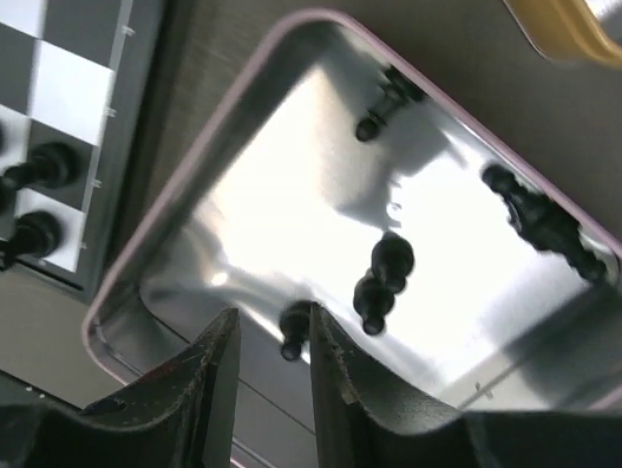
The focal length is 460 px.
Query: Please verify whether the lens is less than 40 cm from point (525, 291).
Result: Yes.
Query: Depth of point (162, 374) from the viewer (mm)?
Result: 88 mm.
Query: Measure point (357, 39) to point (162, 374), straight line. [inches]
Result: 6.3 in.
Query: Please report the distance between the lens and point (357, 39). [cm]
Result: 19.6 cm.
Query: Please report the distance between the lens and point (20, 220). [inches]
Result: 8.7 in.
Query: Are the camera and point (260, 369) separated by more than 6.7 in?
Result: Yes.
